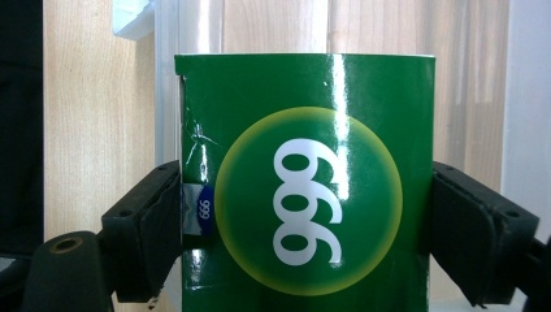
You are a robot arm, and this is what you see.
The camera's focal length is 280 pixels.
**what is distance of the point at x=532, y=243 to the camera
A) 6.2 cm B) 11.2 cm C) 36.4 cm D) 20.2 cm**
A

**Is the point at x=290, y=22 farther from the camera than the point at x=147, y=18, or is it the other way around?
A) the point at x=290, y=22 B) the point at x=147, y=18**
A

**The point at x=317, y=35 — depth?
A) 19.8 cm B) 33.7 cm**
A

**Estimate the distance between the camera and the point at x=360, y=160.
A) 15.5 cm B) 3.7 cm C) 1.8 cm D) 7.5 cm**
D

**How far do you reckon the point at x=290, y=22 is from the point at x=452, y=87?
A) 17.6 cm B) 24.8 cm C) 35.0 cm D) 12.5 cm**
D

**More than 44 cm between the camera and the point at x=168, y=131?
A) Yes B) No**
B

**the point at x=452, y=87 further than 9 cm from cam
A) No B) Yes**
B

